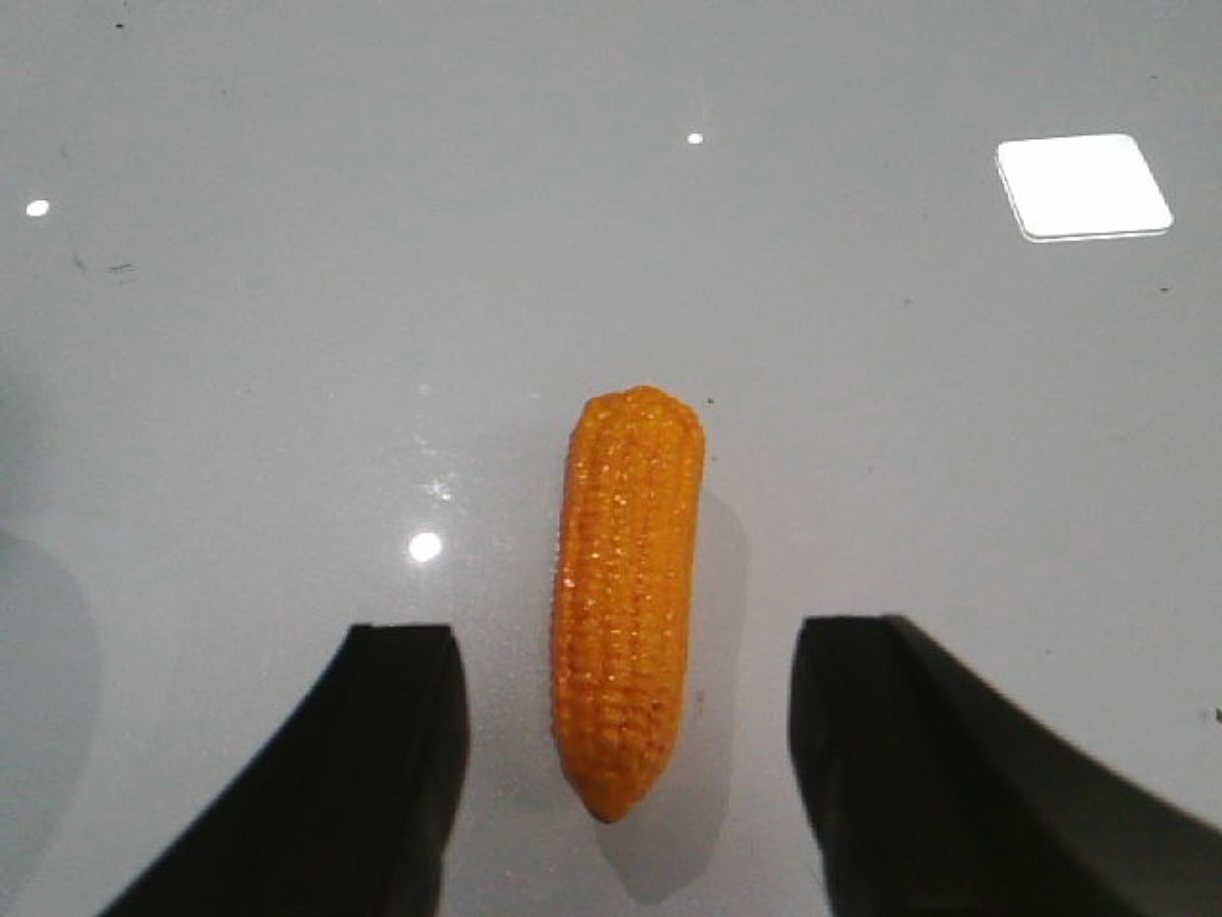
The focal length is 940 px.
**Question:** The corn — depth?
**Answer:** 300 mm.

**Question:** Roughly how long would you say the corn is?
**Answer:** 134 mm.

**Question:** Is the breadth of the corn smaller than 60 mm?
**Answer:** Yes.

